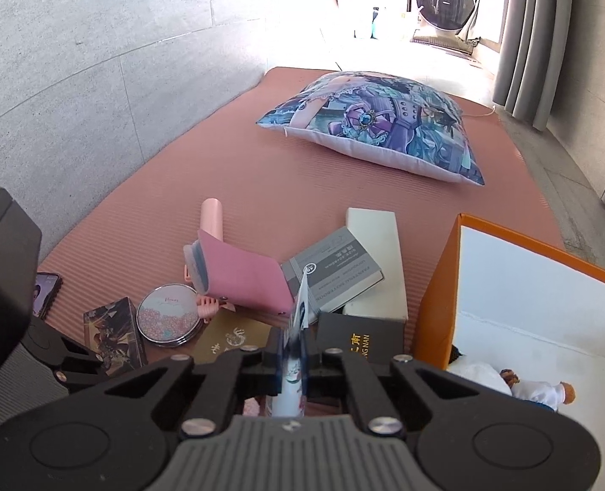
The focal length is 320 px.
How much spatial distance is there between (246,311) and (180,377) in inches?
8.28

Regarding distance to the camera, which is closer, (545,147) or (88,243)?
(88,243)

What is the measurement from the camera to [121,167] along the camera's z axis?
0.490 metres

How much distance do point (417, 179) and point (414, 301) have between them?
25.1 centimetres

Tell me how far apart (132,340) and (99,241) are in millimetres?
207

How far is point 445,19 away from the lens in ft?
7.008

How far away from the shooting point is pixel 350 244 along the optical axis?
0.312m

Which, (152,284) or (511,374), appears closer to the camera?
(511,374)

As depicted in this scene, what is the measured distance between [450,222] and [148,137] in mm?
548

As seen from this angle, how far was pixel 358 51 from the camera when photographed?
5.181 ft

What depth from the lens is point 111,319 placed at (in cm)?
26.7

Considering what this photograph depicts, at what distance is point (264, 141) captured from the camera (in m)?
0.580

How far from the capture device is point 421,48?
193.9cm

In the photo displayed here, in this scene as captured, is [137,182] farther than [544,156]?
No

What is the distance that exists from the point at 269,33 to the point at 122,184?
0.710 meters

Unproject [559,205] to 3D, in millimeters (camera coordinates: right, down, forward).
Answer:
(524, -88, 486)

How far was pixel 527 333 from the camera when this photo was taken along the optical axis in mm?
275

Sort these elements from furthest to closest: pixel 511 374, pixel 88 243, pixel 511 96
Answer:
1. pixel 511 96
2. pixel 88 243
3. pixel 511 374

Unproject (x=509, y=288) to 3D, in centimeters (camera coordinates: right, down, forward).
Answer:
(19.7, 3.9, 25.4)

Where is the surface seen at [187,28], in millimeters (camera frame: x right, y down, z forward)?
(-237, -464, 524)

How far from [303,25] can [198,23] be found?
2.389 ft

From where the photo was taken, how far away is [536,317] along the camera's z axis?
0.848ft

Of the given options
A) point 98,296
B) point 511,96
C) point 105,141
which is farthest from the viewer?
point 511,96
